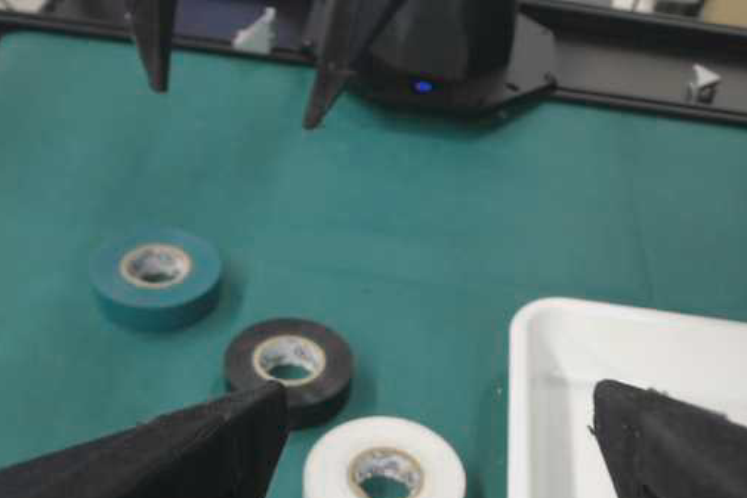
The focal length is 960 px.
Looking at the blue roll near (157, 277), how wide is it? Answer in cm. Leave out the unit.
6.7
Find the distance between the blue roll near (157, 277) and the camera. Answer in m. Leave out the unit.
0.545
